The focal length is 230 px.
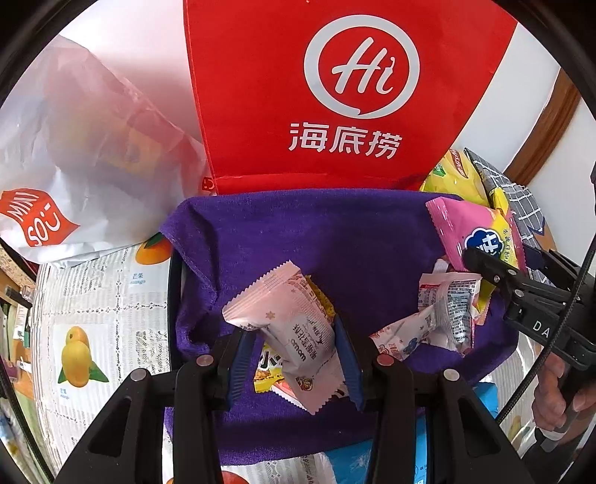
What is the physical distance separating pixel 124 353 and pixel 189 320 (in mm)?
86

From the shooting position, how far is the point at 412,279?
0.686 feet

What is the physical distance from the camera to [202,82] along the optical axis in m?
0.10

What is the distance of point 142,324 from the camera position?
16.5 cm

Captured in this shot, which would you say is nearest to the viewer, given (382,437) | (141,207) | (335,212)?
(382,437)

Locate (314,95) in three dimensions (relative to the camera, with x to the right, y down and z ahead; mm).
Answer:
(14, -111, 126)

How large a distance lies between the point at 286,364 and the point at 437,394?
67 mm

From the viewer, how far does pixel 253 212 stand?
203mm

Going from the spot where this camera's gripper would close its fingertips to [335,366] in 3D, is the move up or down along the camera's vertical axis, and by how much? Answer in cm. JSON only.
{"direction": "down", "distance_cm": 2.1}

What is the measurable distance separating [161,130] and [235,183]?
0.290 ft

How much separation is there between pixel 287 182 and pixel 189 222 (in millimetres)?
93

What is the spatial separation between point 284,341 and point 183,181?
0.583ft

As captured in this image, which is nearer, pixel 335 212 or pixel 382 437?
pixel 382 437

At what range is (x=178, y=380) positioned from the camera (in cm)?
6.2

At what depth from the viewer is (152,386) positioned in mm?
62

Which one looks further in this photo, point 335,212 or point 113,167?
point 335,212

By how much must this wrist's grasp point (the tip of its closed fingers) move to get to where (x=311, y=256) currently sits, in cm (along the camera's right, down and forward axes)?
(1.7, -3.7, 7.8)

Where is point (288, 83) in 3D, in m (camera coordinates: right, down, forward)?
(-0.004, -0.113, 0.116)

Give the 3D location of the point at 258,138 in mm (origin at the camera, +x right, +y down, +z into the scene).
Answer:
(-27, -91, 155)

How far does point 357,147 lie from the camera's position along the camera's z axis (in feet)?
0.56

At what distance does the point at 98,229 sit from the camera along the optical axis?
0.454ft

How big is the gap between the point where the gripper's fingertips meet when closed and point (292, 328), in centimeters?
3.3

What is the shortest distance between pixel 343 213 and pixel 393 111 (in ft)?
0.37

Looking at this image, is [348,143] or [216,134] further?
[348,143]

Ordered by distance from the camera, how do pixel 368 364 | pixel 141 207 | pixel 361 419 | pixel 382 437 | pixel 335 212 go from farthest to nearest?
pixel 335 212 > pixel 141 207 > pixel 361 419 > pixel 368 364 > pixel 382 437

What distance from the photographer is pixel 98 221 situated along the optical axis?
0.431ft

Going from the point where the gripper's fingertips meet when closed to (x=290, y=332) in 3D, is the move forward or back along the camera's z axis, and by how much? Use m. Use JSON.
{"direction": "back", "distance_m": 0.033}
